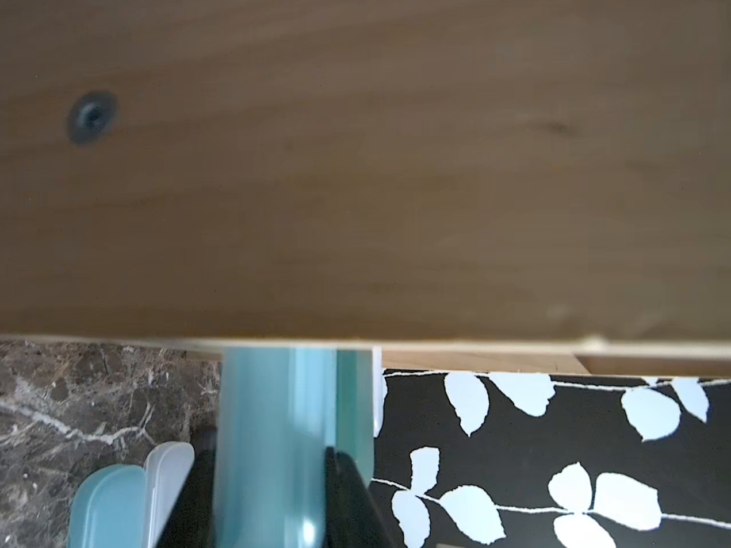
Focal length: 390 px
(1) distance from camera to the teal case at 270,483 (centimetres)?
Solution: About 6.9 centimetres
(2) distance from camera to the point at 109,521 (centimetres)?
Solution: About 30.0 centimetres
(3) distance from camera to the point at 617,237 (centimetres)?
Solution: About 4.8 centimetres
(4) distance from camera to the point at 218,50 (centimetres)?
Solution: About 6.0 centimetres
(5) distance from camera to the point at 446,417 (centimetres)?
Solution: About 81.2 centimetres
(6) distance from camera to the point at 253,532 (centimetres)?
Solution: About 6.7 centimetres
